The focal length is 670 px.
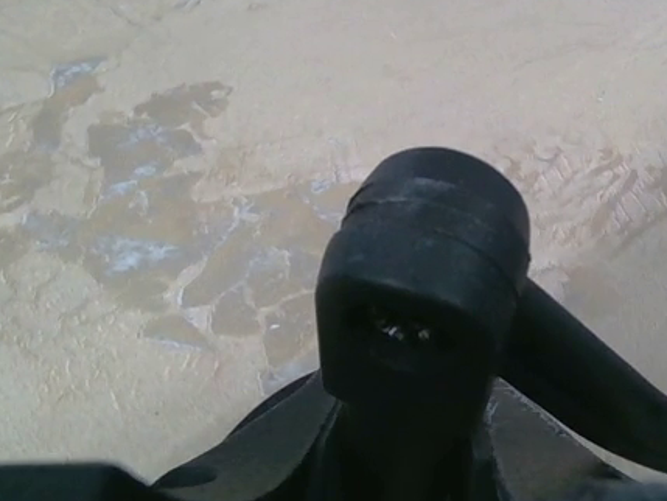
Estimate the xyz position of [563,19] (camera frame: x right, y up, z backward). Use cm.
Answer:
(11.5, 11.6, -31.9)

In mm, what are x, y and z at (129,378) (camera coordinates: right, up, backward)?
(-60, -39, -218)

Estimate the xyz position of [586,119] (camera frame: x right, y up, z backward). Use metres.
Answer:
(0.111, 0.058, -0.278)

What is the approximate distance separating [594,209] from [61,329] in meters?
0.191

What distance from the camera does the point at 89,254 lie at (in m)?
0.246

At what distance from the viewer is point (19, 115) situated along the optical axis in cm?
28.5

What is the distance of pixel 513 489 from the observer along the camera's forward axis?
0.069 m

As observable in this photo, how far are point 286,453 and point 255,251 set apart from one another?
0.522 feet

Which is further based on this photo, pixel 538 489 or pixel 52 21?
pixel 52 21

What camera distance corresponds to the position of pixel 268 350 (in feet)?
0.726

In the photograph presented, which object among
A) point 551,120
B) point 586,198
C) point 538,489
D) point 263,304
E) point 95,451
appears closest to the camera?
point 538,489

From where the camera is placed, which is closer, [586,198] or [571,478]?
[571,478]

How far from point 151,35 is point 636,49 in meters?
0.227

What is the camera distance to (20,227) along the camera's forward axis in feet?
0.831

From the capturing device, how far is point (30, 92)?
0.293 m

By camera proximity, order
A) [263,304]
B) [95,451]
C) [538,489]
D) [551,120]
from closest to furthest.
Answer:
[538,489] → [95,451] → [263,304] → [551,120]

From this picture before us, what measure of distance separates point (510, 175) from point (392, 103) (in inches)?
2.42

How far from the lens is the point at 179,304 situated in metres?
0.233

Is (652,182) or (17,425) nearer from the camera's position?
(17,425)

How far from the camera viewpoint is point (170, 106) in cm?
28.7

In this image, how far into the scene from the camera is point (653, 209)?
9.76 inches

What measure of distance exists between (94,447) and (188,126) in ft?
0.423

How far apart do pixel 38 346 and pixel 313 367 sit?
3.33 inches
